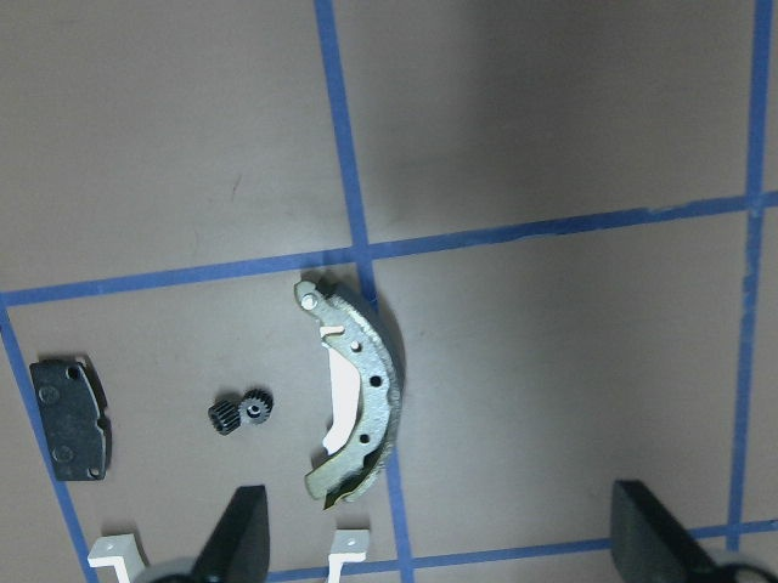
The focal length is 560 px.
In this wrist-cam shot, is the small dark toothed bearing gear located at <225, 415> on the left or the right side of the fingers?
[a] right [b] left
b

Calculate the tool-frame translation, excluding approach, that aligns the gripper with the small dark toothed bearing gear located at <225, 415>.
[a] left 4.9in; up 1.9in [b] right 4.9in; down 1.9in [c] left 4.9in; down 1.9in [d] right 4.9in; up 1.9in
c

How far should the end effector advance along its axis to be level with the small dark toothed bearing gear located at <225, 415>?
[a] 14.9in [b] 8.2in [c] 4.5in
b

